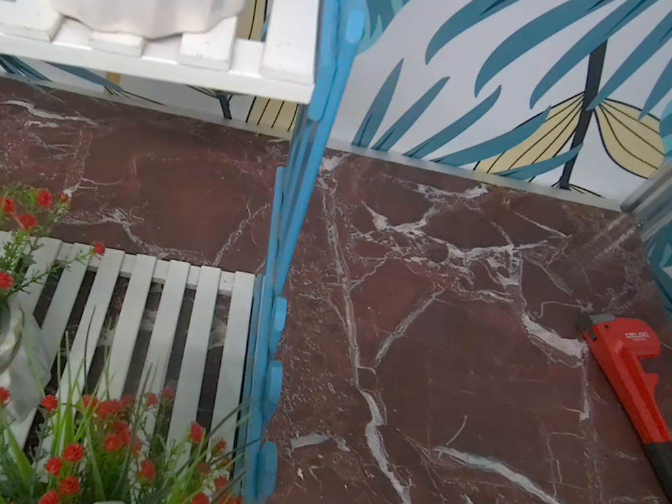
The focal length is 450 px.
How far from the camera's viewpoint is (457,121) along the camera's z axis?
61.5cm

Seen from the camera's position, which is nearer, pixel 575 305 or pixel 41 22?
pixel 41 22

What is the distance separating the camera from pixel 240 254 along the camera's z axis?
462 millimetres

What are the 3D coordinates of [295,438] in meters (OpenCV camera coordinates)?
(-0.035, 0.145, 0.370)

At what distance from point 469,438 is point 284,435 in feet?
0.527

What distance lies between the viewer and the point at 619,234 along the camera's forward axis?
63.0cm

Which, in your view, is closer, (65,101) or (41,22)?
(41,22)

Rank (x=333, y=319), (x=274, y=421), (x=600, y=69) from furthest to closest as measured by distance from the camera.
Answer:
(x=600, y=69) > (x=333, y=319) > (x=274, y=421)

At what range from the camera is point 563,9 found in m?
0.532

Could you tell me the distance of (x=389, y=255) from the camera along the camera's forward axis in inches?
20.27

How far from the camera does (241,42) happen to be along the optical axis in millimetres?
177

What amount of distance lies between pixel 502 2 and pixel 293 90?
0.426 m

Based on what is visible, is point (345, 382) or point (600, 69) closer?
point (345, 382)

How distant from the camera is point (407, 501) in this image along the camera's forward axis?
0.370 m

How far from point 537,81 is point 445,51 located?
0.107m

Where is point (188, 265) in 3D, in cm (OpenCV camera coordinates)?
(-14.0, 1.2, 41.1)

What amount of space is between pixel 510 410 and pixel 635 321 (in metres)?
0.164

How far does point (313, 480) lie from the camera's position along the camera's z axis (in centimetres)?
35.5

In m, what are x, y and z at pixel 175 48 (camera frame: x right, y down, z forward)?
(-0.060, -0.069, 0.166)

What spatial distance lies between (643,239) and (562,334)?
193mm

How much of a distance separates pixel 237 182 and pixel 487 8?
0.295 meters

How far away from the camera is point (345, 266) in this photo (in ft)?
1.609

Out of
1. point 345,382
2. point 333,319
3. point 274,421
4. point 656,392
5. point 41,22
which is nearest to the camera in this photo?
point 41,22
